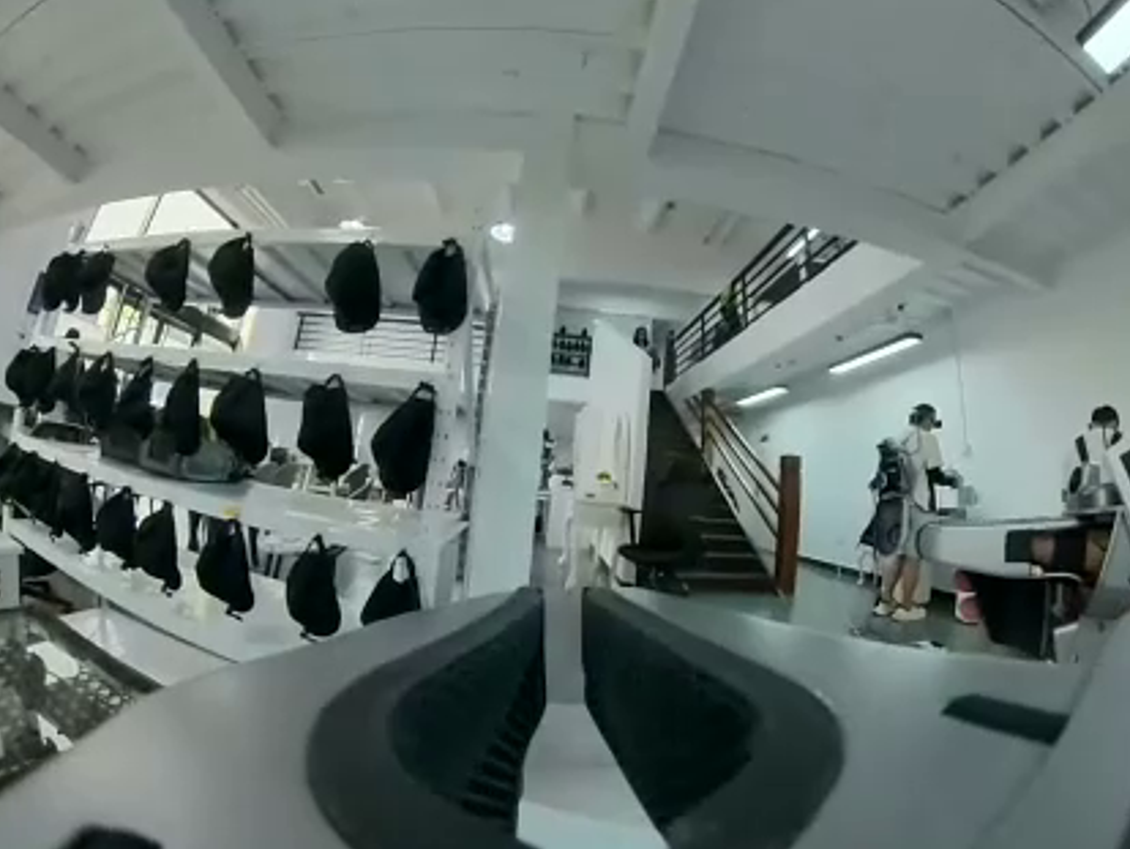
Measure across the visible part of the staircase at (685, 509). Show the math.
Physical size: about 68.1 cm
Edge pixels: (643, 534), (718, 490)
Apparent size = sqrt((718 - 643)^2 + (534 - 490)^2) = 87 px
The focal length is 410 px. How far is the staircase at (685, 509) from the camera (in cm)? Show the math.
Depth = focal length * physical size / apparent size = 410 * 68.1 / 87 = 320.9 cm
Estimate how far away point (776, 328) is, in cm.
403.1
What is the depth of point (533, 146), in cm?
173.1
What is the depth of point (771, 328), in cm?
414.4
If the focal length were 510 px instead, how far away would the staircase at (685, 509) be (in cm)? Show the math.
Depth = focal length * physical size / apparent size = 510 * 68.1 / 87 = 399.2 cm
